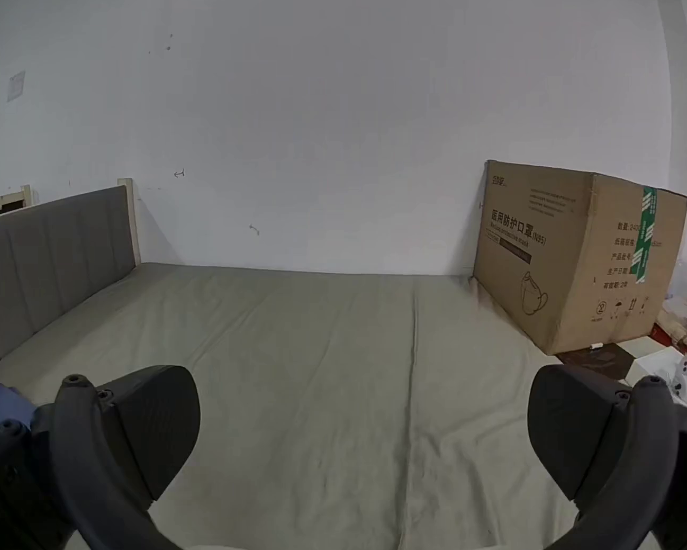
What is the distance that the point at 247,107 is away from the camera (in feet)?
3.206

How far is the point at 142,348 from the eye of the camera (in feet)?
2.168

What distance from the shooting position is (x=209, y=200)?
1118 mm

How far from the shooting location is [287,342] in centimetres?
75.9

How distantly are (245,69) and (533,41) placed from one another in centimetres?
121.5

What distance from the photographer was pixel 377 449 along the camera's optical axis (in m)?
0.470

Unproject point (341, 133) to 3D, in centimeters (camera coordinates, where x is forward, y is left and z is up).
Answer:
(102.3, 1.3, 51.8)

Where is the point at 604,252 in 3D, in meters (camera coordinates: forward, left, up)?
(0.569, -0.658, 0.031)

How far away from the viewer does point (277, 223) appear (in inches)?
45.51

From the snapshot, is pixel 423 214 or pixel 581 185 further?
pixel 423 214

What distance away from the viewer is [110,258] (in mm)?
972

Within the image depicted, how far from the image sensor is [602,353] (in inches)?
25.35

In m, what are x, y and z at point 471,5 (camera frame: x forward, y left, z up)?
(0.786, -0.509, 1.058)

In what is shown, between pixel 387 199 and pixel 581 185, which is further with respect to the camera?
pixel 387 199

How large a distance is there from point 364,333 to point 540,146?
1062mm

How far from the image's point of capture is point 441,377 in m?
0.642

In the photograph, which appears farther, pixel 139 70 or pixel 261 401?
pixel 139 70

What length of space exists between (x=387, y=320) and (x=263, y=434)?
500mm

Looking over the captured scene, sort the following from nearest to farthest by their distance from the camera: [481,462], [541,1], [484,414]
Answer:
[481,462]
[484,414]
[541,1]

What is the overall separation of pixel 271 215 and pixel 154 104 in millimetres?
712

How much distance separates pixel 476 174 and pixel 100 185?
1.693 m

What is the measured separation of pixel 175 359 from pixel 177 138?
0.874 m

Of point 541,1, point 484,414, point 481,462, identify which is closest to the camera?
point 481,462
